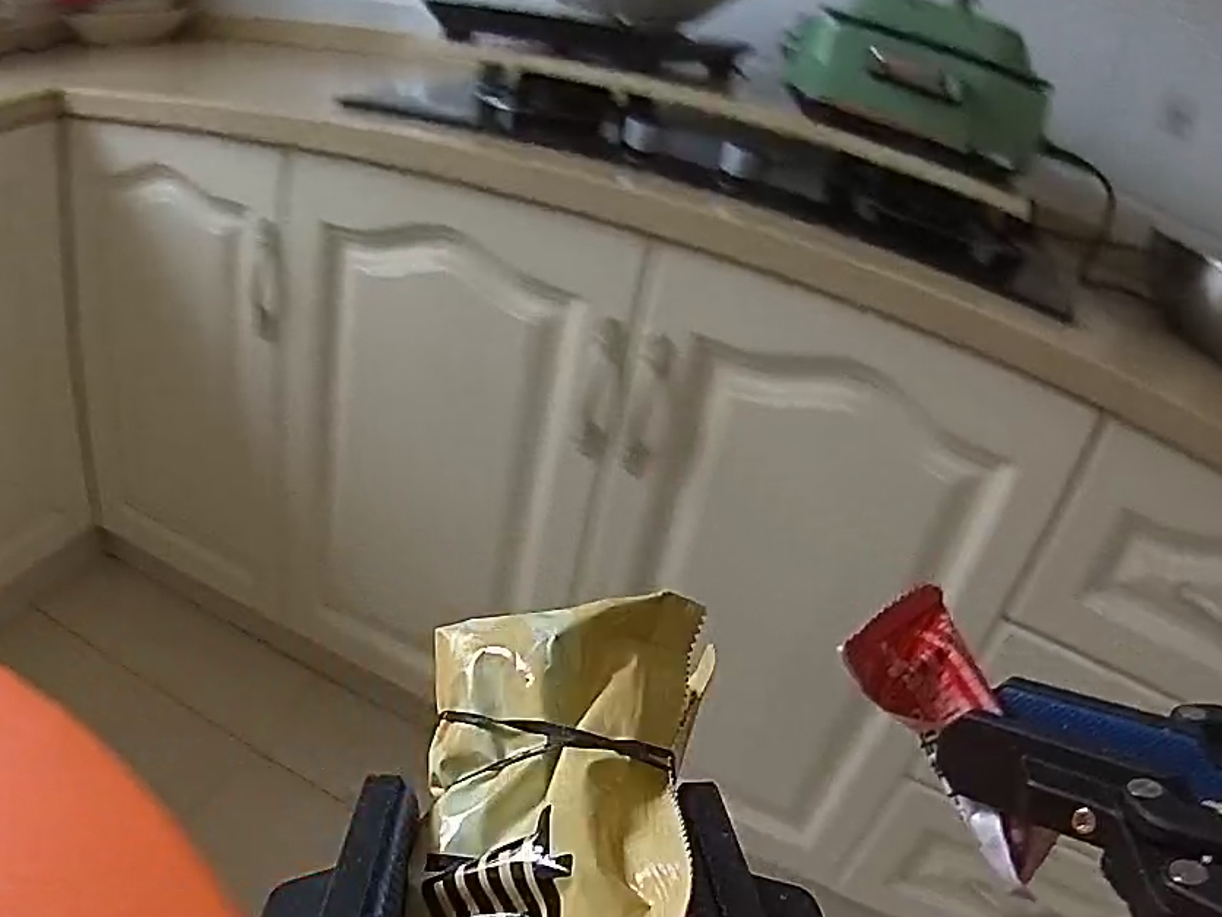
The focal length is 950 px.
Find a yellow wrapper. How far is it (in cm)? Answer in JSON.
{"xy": [551, 870], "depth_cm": 10.4}
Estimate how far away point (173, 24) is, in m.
1.294
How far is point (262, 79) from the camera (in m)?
1.009
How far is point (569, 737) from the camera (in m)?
0.115
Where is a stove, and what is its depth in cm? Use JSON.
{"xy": [926, 224], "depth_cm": 77.9}
